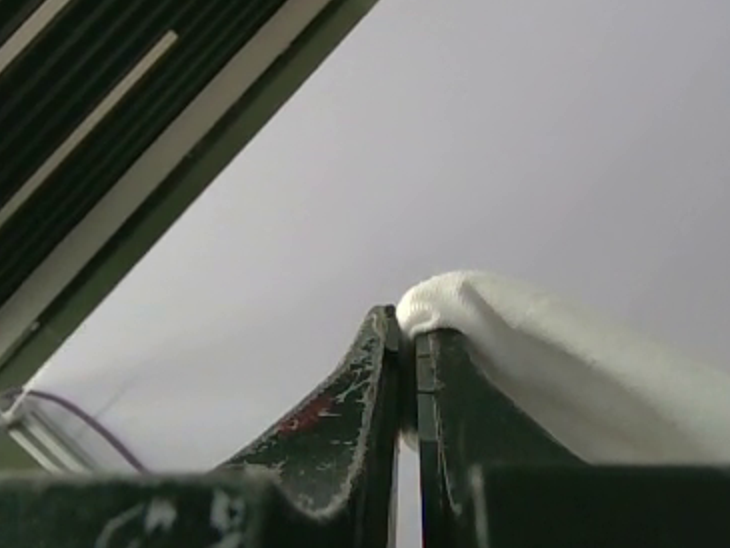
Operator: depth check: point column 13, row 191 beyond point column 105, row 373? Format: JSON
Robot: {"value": true}
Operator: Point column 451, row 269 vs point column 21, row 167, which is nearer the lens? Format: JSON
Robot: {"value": "point column 451, row 269"}
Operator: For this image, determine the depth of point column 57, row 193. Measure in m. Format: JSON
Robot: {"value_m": 3.22}
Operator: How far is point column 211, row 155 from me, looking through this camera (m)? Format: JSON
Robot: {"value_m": 3.56}
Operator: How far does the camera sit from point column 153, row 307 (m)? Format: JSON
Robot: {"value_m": 0.97}
